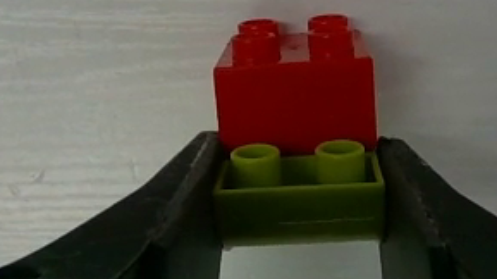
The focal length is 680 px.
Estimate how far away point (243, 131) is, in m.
0.135
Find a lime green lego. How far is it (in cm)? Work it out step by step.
Position in the image: (327, 197)
Endpoints: (215, 197), (384, 187)
Apparent size = √((384 − 215)² + (197 − 187)²) = 169 px
True size ≈ 3.0 cm
Distance = focal length × true size / apparent size = 680 × 3.0 / 169 = 12.1 cm
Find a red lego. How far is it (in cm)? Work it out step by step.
Position in the image: (293, 92)
Endpoints: (216, 91), (374, 80)
Apparent size = √((374 − 216)² + (91 − 80)²) = 158 px
True size ≈ 3.1 cm
Distance = focal length × true size / apparent size = 680 × 3.1 / 158 = 13.3 cm
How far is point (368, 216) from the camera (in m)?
0.122
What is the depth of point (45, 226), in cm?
17.3
